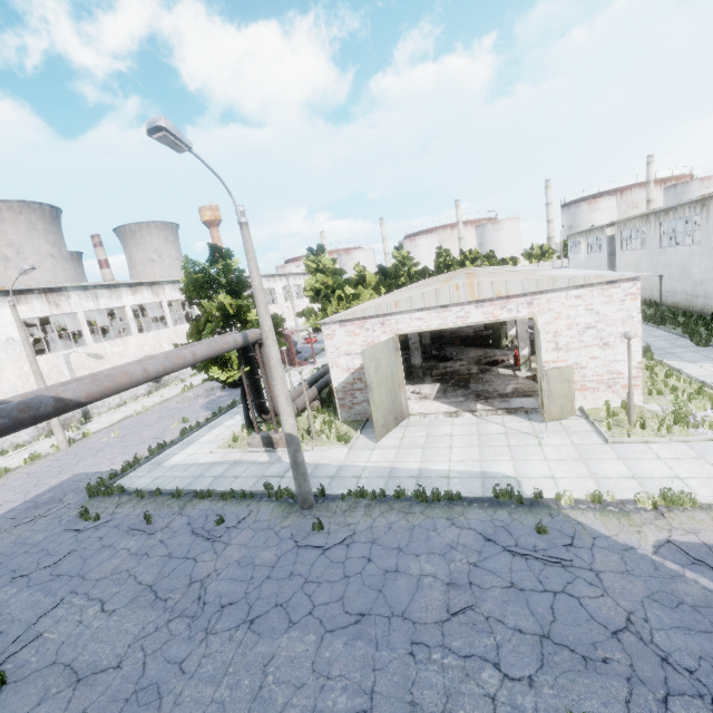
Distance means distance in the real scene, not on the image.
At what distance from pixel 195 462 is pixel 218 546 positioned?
22.1 ft

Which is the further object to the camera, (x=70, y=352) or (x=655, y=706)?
(x=70, y=352)

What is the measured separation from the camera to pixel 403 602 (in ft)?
24.1

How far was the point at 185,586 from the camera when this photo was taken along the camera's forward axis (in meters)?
8.80

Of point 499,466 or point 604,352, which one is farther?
point 604,352

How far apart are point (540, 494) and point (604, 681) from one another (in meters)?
4.52

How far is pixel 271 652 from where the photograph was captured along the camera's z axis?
679 cm

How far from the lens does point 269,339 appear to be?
9984 mm

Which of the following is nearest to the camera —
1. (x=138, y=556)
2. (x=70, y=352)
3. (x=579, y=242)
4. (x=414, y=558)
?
(x=414, y=558)

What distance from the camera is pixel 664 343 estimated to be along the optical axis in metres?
20.7

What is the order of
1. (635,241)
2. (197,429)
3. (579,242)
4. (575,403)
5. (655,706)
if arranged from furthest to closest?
1. (579,242)
2. (635,241)
3. (197,429)
4. (575,403)
5. (655,706)

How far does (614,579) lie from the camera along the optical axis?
7008mm

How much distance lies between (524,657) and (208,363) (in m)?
15.3

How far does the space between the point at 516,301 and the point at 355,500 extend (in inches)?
383

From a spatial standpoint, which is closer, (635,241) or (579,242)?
(635,241)

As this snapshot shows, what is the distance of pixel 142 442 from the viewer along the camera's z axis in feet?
64.8

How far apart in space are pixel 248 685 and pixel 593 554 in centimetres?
728

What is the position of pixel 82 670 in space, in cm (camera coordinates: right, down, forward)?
(-545, 625, 711)

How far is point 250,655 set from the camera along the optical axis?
22.3 ft

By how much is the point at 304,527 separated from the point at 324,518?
2.02 ft

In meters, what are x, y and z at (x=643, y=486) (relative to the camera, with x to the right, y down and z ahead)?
(7.59, 3.44, 9.44)

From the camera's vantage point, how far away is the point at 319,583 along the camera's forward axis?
8188mm

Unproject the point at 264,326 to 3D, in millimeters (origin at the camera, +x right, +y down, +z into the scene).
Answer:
(-2556, -821, 9914)
